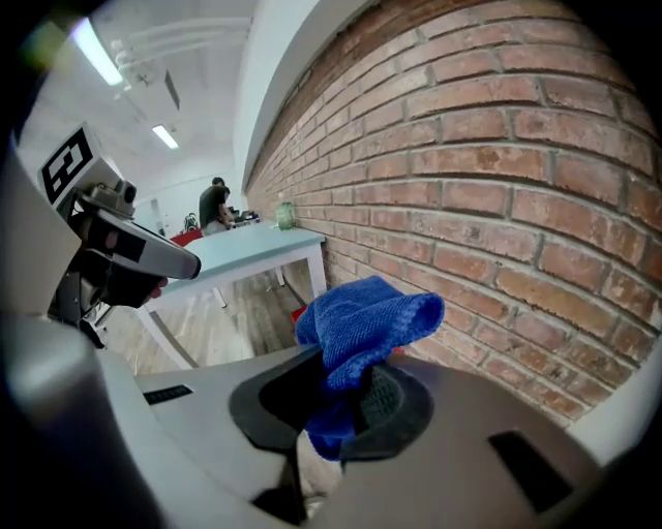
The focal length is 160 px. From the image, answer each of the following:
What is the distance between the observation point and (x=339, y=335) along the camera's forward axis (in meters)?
0.09

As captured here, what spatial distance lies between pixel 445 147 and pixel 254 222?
264.0cm

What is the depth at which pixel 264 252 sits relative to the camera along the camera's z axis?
0.53 meters

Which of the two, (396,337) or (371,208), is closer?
(396,337)

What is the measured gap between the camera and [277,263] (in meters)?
0.58

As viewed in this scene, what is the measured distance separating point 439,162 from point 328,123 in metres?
0.40

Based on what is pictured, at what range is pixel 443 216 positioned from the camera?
0.811ft

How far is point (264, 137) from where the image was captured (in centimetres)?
90.0

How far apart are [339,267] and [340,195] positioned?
0.27m

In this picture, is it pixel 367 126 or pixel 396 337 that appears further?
pixel 367 126

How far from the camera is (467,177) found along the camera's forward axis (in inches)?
7.39

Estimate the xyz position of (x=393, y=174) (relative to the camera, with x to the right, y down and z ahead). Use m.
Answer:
(0.131, -0.201, 0.302)

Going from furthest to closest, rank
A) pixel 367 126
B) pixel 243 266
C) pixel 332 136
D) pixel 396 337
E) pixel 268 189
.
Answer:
pixel 268 189
pixel 243 266
pixel 332 136
pixel 367 126
pixel 396 337

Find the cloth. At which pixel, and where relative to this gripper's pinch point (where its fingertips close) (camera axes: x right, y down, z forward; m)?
(362, 324), offset (0.023, -0.021, -0.025)

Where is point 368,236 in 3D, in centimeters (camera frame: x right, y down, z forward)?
(9.9, -8.4, 43.2)

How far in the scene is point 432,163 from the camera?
22.6 cm

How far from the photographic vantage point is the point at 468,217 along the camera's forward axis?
0.21 m

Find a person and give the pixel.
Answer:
[214,201]

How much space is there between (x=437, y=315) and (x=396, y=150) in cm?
34.3
